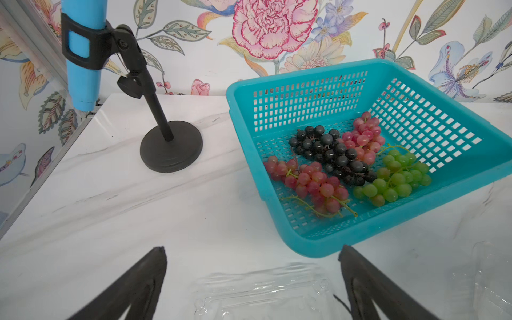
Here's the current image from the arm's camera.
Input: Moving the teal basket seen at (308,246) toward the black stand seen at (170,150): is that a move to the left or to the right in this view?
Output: left
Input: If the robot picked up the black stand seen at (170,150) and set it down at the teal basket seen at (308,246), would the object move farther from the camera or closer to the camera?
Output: closer
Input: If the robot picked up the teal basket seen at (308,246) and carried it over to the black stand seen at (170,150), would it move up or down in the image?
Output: up
